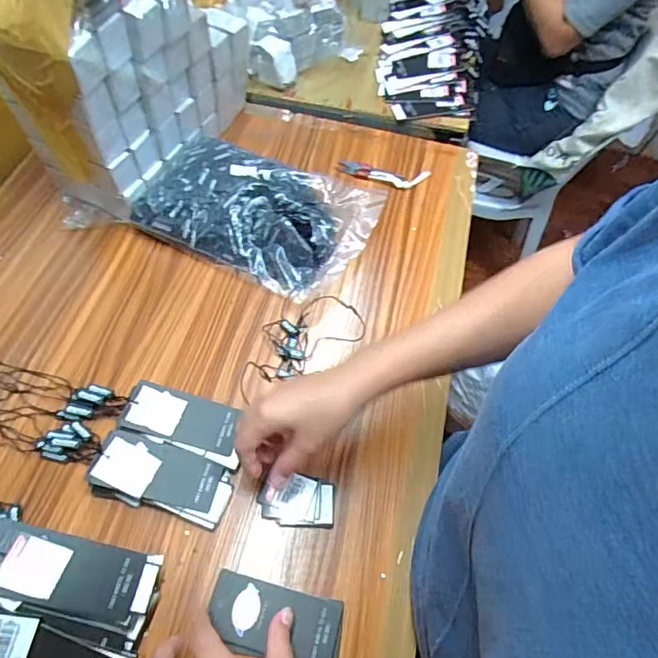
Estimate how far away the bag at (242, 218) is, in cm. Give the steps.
Endpoints: (149, 185), (359, 252)
Real size ≈ 27.5 cm
Size in the image = √((359 - 149)² + (252 - 185)²) = 220 px
Focal length ≈ 490 px
Depth = focal length × real size / size in the image = 490 × 27.5 / 220 = 61.2 cm
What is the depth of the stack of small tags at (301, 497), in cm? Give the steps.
Endpoints: (258, 500), (335, 500)
Real size ≈ 7.2 cm
Size in the image = 335 - 258 = 77 px
Depth = focal length × real size / size in the image = 490 × 7.2 / 77 = 45.8 cm
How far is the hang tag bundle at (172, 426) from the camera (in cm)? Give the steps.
Endpoints: (120, 417), (238, 463)
Real size ≈ 12.4 cm
Size in the image = √((238 - 120)² + (463 - 417)²) = 127 px
Depth = focal length × real size / size in the image = 490 × 12.4 / 127 = 47.8 cm
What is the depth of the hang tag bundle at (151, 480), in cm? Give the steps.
Endpoints: (96, 458), (229, 500)
Real size ≈ 12.8 cm
Size in the image = √((229 - 96)² + (500 - 458)²) = 139 px
Depth = focal length × real size / size in the image = 490 × 12.8 / 139 = 45.1 cm
